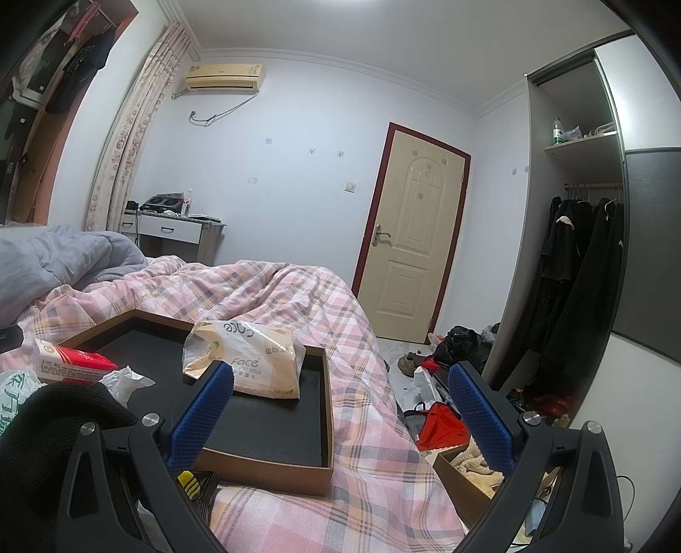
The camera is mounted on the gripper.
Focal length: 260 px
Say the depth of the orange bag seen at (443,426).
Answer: 0.96 meters
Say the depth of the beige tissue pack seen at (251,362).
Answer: 0.27 meters
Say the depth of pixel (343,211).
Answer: 2.17 meters
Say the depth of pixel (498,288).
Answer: 1.69 meters
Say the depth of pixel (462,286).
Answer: 2.17 meters
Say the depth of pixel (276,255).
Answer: 2.17 meters
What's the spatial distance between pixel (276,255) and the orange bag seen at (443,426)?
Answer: 1.78 meters
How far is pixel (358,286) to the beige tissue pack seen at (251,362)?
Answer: 2.05 meters
